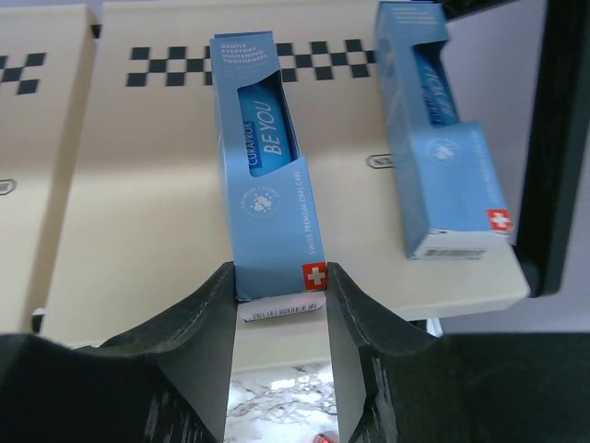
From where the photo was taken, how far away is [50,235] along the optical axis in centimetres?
18.1

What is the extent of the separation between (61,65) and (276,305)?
21.7 centimetres

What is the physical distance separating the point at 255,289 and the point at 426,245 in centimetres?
8.0

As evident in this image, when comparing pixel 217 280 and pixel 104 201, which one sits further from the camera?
pixel 104 201

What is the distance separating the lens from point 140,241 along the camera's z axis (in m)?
0.182

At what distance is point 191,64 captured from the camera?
0.240 meters

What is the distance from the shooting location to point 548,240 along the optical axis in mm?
177

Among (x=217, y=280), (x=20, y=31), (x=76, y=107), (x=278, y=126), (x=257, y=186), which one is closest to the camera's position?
(x=217, y=280)

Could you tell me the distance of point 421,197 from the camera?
6.36 inches

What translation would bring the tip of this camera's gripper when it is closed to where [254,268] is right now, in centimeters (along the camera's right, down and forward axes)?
(-1.0, -0.2, -0.9)

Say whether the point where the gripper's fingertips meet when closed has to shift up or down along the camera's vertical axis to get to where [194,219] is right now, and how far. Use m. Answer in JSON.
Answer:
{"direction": "up", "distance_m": 0.022}

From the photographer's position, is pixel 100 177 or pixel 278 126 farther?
pixel 100 177

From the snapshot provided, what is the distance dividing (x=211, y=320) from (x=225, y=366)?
0.022m

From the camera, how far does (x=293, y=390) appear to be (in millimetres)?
363

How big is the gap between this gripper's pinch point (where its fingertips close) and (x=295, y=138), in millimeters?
64

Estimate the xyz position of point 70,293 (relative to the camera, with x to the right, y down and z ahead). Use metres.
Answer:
(-0.106, 0.033, 0.167)

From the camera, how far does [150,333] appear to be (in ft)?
0.258

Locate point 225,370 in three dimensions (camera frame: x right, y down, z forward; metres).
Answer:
(-0.021, 0.043, 0.106)

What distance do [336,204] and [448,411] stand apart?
16.4 cm

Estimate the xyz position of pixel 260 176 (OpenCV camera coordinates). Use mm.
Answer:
(-16, -20, 158)

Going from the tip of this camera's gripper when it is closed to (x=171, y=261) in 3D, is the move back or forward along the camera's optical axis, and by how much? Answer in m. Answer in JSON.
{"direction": "forward", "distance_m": 0.028}

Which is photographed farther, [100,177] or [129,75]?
[129,75]

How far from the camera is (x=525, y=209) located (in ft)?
0.615

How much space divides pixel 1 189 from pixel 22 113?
2.12 inches

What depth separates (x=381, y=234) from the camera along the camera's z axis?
7.38 inches

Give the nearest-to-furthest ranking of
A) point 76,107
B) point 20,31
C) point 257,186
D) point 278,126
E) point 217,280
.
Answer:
point 217,280 → point 257,186 → point 278,126 → point 76,107 → point 20,31

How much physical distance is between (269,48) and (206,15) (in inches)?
3.83
